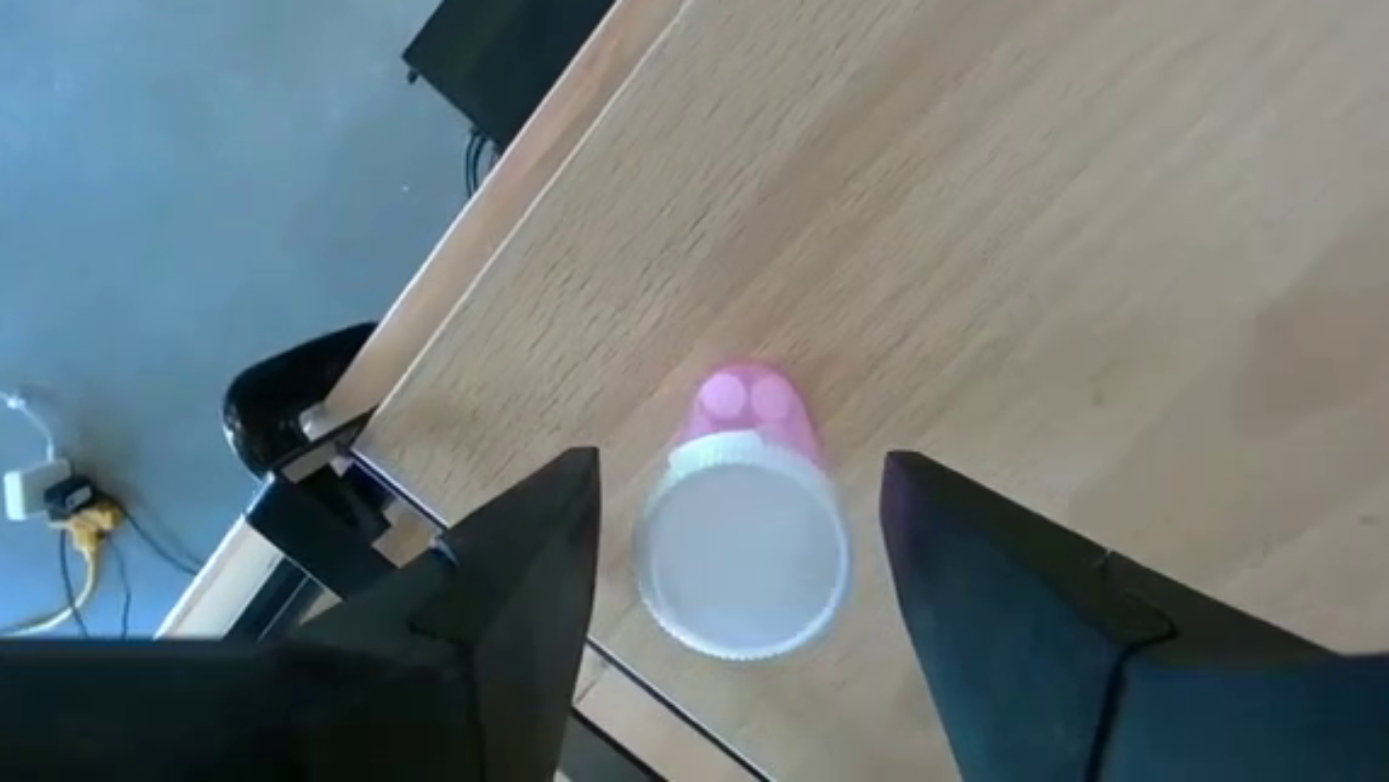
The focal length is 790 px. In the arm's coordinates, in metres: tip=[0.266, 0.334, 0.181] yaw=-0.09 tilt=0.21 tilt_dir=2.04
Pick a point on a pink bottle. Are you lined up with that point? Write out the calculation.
Pink bottle: pixel (744, 550)
Going straight down, the gripper lands at: (757, 488)
Error right in the picture ~ -0.002 m
Error up in the picture ~ -0.002 m
Picture right, in the arm's axes = (cos(yaw), sin(yaw)) = (cos(-0.09), sin(-0.09)) = (0.996, -0.090)
Picture up, in the arm's axes = (-sin(yaw), cos(yaw)) = (0.090, 0.996)
Move = error right * picture right + error up * picture up = -0.002 * (0.996, -0.090) + (-0.002) * (0.090, 0.996) = (-0.002, -0.002) m
Goal = tip + move = (0.266, 0.334) + (-0.002, -0.002) = (0.264, 0.332) m
Length of the move = sqrt((-0.002)**2 + (-0.002)**2) = 0.003 m
Lined up (within 0.02 m)? 0.003 < 0.02, so yes
